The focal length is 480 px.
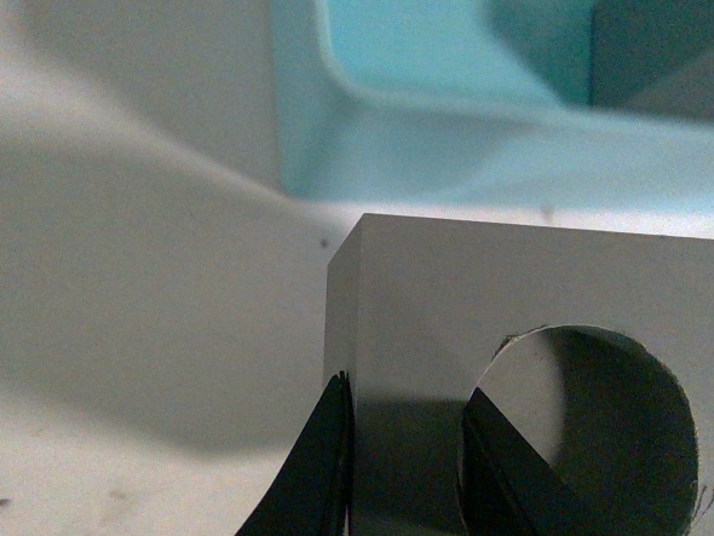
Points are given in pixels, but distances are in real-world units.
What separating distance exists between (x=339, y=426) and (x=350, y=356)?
0.049 ft

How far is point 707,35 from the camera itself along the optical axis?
0.762 feet

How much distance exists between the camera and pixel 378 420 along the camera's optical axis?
3.31 inches

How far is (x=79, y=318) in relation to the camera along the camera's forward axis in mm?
184

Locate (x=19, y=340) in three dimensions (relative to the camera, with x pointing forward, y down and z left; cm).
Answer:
(17.5, 2.7, 12.5)

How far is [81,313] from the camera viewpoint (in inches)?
7.25

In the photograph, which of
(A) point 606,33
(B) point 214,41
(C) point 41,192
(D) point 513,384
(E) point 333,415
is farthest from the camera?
(A) point 606,33

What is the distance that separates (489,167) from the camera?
192mm

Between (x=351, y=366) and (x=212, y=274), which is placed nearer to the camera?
(x=351, y=366)

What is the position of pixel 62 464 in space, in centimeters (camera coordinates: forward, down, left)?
(17.1, 7.1, 10.7)

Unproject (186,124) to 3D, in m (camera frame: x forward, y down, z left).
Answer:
(0.215, -0.064, 0.076)

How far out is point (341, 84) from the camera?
12.9 centimetres

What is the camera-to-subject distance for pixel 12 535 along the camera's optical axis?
16.1 centimetres

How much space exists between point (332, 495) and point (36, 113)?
204 mm

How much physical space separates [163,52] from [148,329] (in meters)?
0.126

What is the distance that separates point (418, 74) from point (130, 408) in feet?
0.705

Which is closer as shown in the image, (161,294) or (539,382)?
(539,382)

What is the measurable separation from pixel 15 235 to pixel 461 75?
0.231 meters

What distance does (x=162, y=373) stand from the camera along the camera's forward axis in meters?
0.189

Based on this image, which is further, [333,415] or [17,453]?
[17,453]

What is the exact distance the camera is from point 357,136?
6.10 inches

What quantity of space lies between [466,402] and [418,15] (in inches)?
9.67

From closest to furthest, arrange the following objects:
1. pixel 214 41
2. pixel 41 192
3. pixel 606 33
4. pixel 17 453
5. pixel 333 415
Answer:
1. pixel 333 415
2. pixel 17 453
3. pixel 41 192
4. pixel 214 41
5. pixel 606 33
